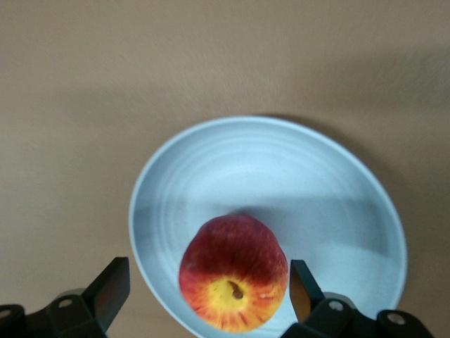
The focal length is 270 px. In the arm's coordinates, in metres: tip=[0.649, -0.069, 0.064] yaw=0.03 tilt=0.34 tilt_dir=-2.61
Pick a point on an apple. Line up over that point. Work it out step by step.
Apple: pixel (233, 276)
Where the gripper would land: (210, 275)
Gap right in the image ~ 0.014 m
Gap up in the image ~ 0.002 m
Image right, in the arm's axes = (cos(yaw), sin(yaw)) = (cos(0.03), sin(0.03)) = (1.000, 0.030)
Image up, in the arm's axes = (-sin(yaw), cos(yaw)) = (-0.030, 1.000)
Move = gap right * image right + gap up * image up = 0.014 * (1.000, 0.030) + 0.002 * (-0.030, 1.000) = (0.014, 0.002) m
Goal = tip + move = (0.649, -0.069) + (0.014, 0.002) = (0.663, -0.067) m
Length of the move = sqrt(0.014**2 + 0.002**2) = 0.014 m
Already lined up (within 0.02 m)? 0.014 < 0.02, so yes
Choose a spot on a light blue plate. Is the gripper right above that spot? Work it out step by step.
Light blue plate: pixel (268, 168)
Where the gripper would land: (210, 275)
Gap right in the image ~ 0.025 m
Gap up in the image ~ 0.054 m
Image right, in the arm's axes = (cos(yaw), sin(yaw)) = (cos(0.03), sin(0.03)) = (1.000, 0.030)
Image up, in the arm's axes = (-sin(yaw), cos(yaw)) = (-0.030, 1.000)
Move = gap right * image right + gap up * image up = 0.025 * (1.000, 0.030) + 0.054 * (-0.030, 1.000) = (0.023, 0.055) m
Goal = tip + move = (0.649, -0.069) + (0.023, 0.055) = (0.672, -0.014) m
Length of the move = sqrt(0.023**2 + 0.055**2) = 0.060 m
Lined up (within 0.02 m)? 0.060 >= 0.02, so no
